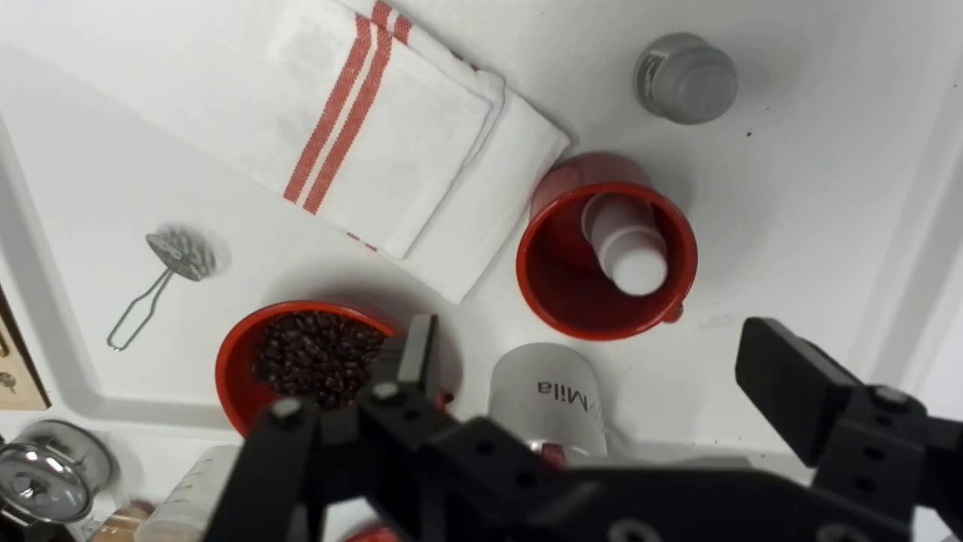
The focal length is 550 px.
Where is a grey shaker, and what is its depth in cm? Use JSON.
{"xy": [689, 80], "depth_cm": 25.3}
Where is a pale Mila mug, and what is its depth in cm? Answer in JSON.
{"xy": [545, 388], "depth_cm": 36.6}
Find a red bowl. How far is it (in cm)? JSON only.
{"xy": [239, 377], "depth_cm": 40.5}
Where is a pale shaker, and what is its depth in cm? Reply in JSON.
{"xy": [635, 253], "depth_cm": 28.8}
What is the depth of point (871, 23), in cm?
29.5
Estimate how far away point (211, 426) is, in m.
0.46
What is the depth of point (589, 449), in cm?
33.3
